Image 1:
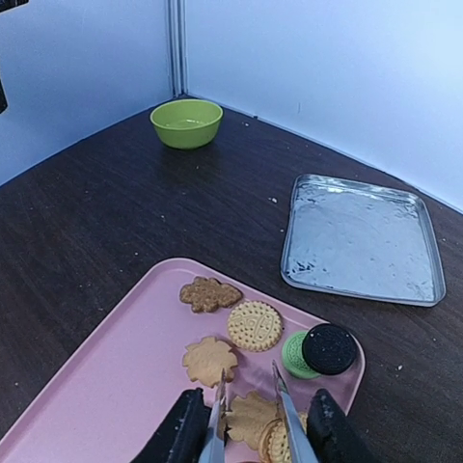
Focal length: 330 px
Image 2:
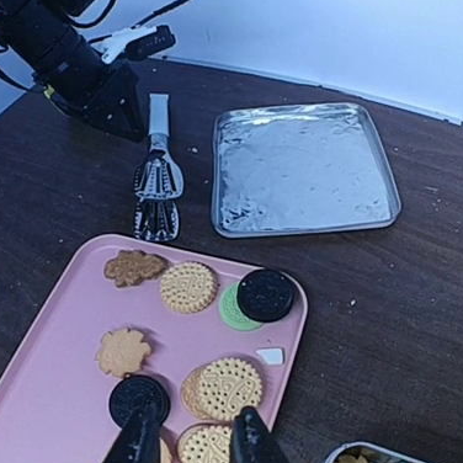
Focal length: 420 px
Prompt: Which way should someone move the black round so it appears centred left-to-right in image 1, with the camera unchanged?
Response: Left.

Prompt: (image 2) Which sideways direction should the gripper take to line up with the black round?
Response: Left.

